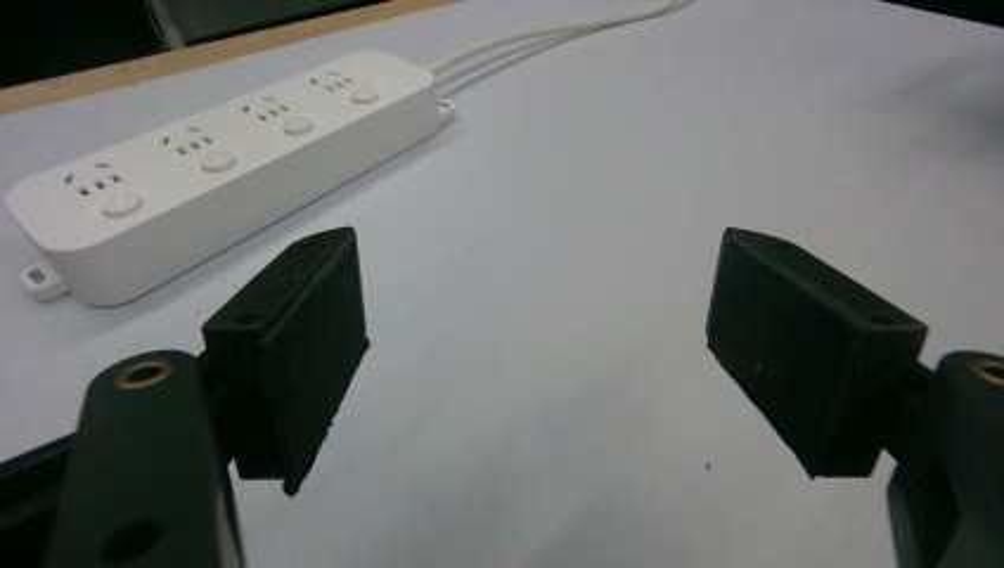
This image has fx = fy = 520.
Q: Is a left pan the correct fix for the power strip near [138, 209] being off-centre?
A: yes
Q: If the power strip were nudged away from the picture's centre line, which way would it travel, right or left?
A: left
